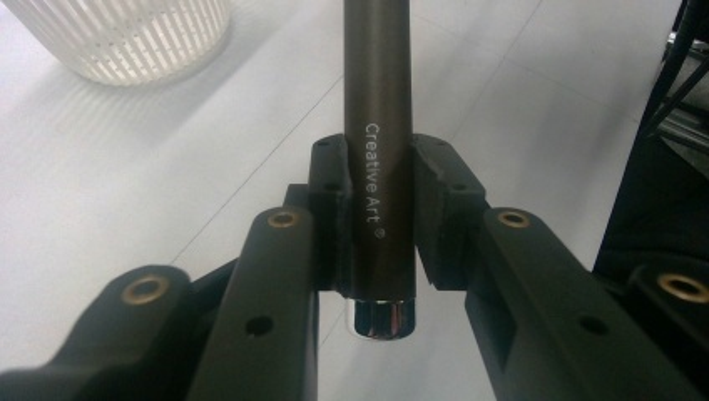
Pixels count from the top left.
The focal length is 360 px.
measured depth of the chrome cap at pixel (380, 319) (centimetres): 9.7
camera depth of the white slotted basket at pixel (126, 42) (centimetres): 21.2
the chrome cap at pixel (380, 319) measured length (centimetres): 1.8
